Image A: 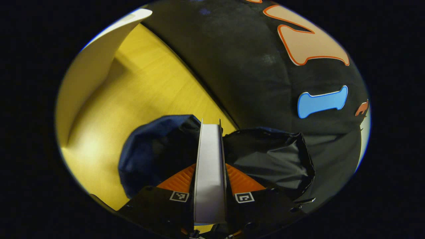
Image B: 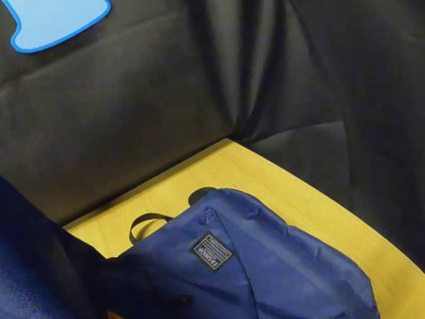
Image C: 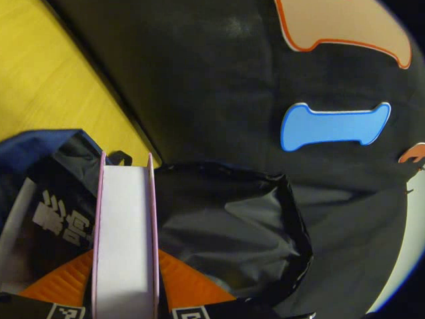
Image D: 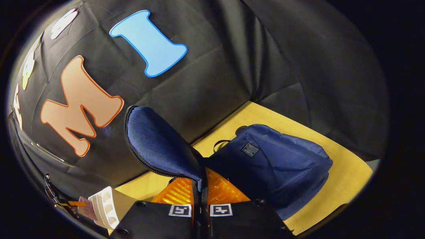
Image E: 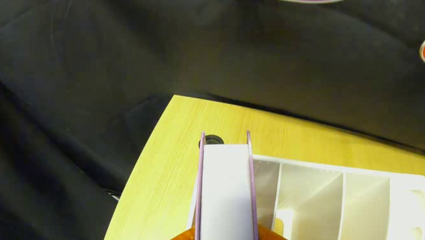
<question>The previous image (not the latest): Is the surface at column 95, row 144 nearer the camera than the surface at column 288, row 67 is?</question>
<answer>Yes</answer>
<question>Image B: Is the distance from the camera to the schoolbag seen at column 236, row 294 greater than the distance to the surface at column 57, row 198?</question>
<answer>No</answer>
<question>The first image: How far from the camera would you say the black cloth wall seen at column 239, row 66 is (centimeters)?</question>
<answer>24.2 cm</answer>
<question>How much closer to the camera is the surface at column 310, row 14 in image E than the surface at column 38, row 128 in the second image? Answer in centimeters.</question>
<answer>11.9 cm</answer>
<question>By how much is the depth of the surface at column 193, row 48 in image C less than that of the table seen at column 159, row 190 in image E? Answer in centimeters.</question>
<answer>9.9 cm</answer>
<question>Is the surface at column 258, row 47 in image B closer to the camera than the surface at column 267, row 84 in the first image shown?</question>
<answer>No</answer>
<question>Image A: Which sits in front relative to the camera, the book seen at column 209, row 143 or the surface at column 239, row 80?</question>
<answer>The book seen at column 209, row 143</answer>
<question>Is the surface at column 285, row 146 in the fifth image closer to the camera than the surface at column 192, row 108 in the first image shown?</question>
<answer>No</answer>
